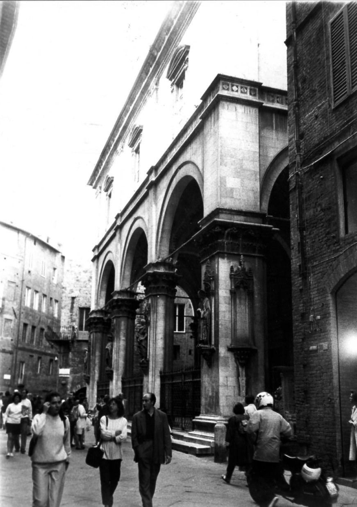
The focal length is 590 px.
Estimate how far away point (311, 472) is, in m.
6.66
